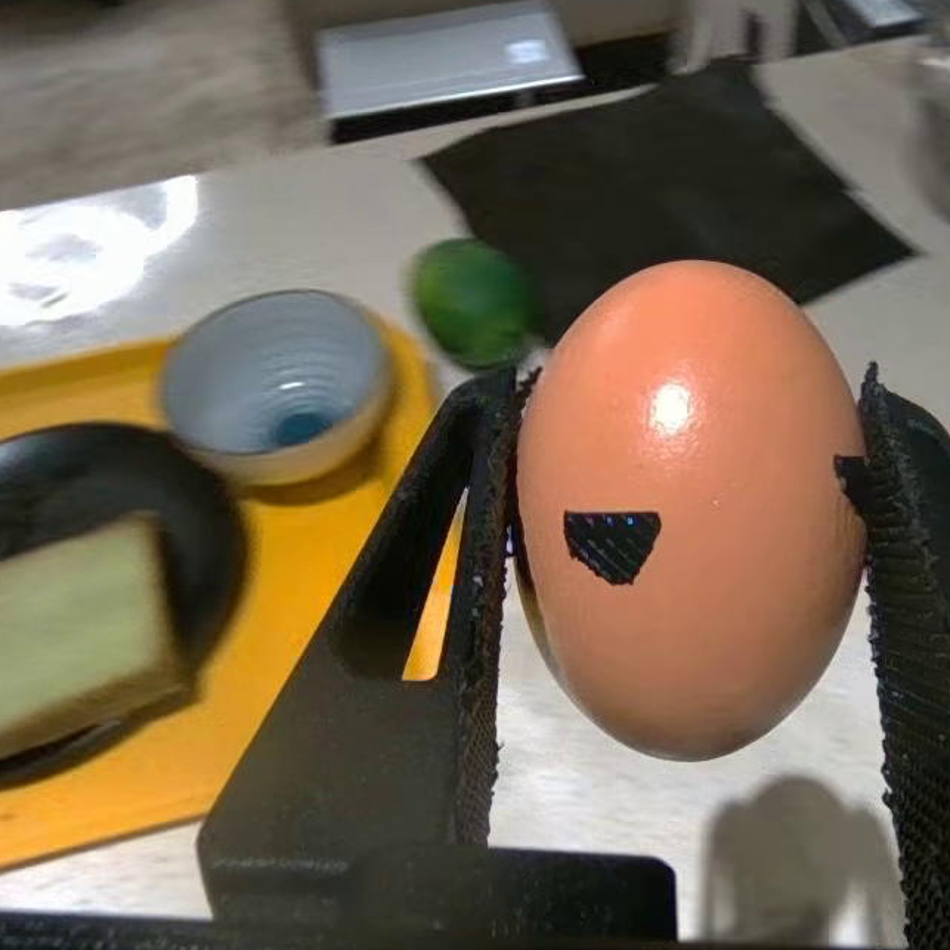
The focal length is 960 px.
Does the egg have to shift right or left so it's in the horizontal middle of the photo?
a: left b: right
a
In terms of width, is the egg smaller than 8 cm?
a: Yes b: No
a
